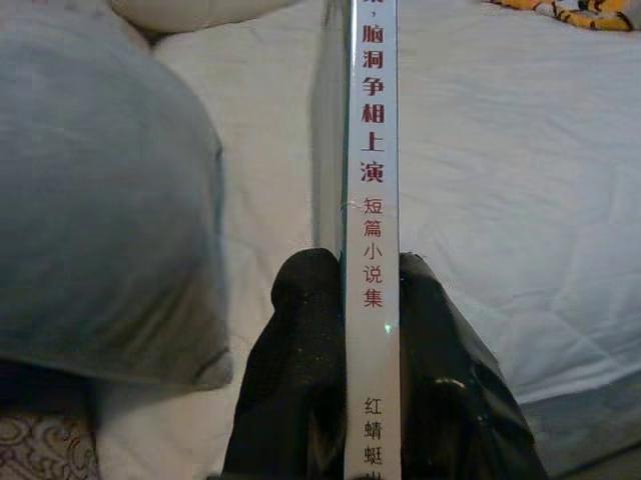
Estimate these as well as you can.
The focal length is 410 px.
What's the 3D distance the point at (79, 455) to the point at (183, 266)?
14.4 cm.
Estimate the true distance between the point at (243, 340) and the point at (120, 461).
11.5 cm.
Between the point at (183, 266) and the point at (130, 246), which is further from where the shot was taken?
The point at (183, 266).
